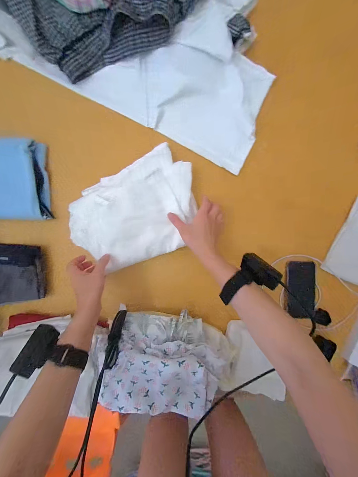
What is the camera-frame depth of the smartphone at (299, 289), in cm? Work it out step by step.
Opposite edges: (300, 261), (300, 318)
Physical size parallel to the image plane ~ 15.0 cm
Size in pixels = 318 - 261 = 57 px
Focal length ~ 190 px
Distance = focal length * physical size / size in pixels = 190 * 15.0 / 57 = 50.0 cm
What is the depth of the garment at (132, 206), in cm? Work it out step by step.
Opposite edges: (71, 240), (192, 169)
Physical size parallel to the image plane ~ 31.5 cm
Size in pixels = sqrt((192 - 71)**2 + (240 - 169)**2) = 140 px
Distance = focal length * physical size / size in pixels = 190 * 31.5 / 140 = 42.8 cm
